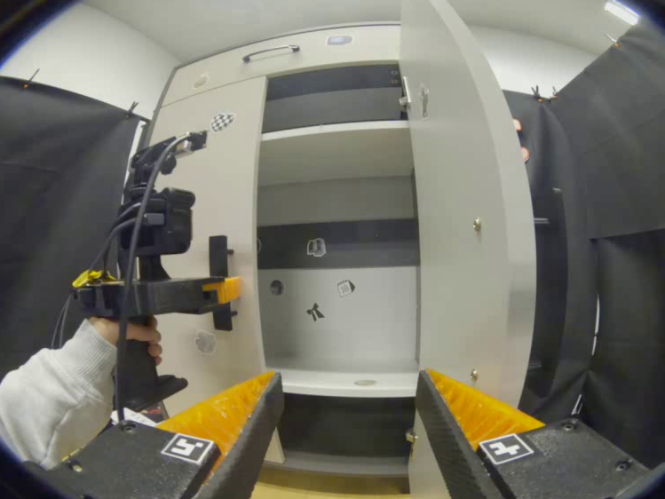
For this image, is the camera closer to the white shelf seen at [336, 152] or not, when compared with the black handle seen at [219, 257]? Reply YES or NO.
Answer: NO
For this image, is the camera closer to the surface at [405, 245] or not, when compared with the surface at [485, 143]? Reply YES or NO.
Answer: NO
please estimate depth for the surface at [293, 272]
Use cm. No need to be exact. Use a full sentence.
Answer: Measured from the camera, the surface at [293, 272] is 69 cm away.
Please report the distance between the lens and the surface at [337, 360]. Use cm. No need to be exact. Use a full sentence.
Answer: Seen from the camera, the surface at [337, 360] lies at a depth of 64 cm.
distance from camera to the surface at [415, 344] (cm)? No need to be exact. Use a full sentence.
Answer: The surface at [415, 344] is at a depth of 61 cm.
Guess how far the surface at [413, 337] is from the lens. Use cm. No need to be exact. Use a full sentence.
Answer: The surface at [413, 337] has a depth from the camera of 61 cm.
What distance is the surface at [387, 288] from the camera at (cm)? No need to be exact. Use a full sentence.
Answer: The distance between the camera and the surface at [387, 288] comes out to 63 cm.
